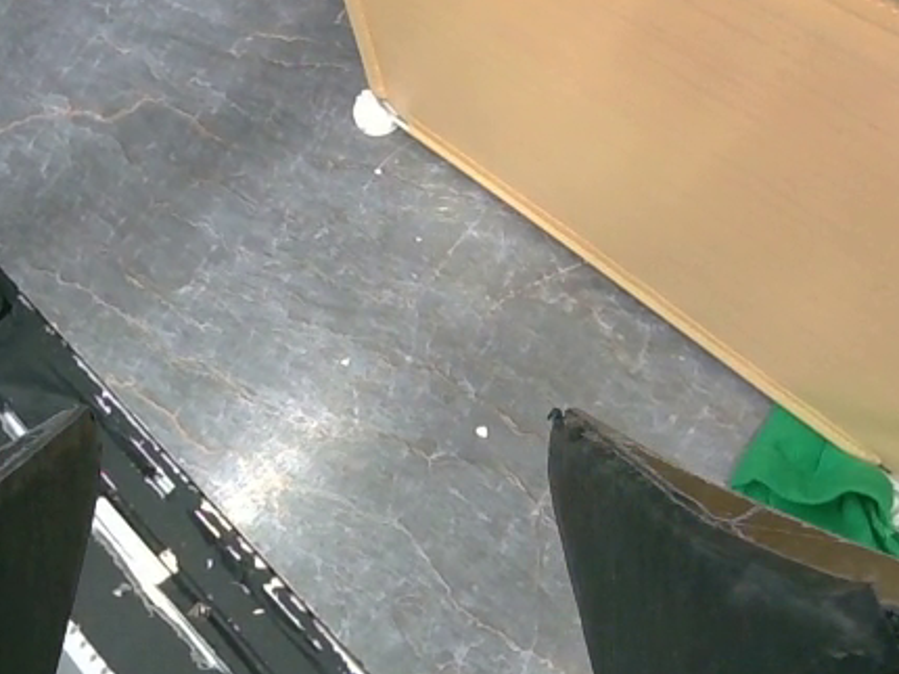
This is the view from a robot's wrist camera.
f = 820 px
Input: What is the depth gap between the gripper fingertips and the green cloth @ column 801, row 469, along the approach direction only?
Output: About 0.145 m along the axis.
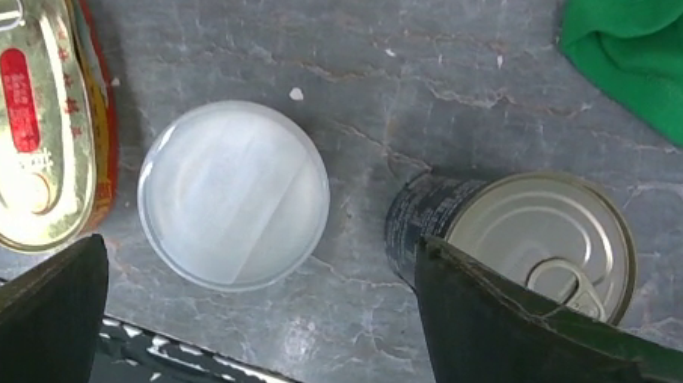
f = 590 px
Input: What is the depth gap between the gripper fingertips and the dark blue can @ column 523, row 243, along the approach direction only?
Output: About 0.042 m along the axis.
